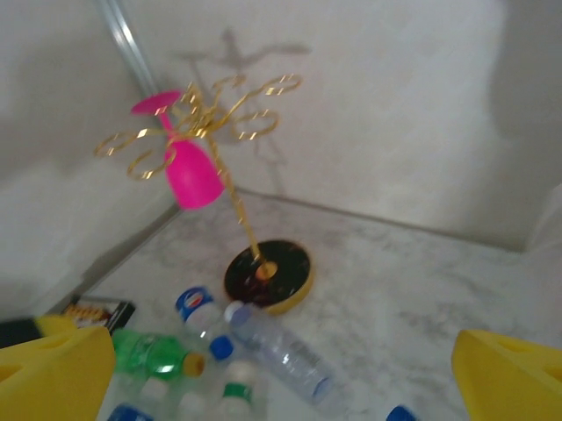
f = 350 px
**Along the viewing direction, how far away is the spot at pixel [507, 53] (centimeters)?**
about 36.8 cm

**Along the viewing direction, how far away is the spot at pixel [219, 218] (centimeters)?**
about 76.6 cm

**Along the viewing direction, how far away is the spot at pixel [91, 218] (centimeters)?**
about 73.6 cm

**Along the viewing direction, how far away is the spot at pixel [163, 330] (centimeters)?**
about 56.2 cm

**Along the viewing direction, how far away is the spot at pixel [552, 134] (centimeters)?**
about 39.4 cm

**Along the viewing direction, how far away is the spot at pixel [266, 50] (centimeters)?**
about 53.8 cm

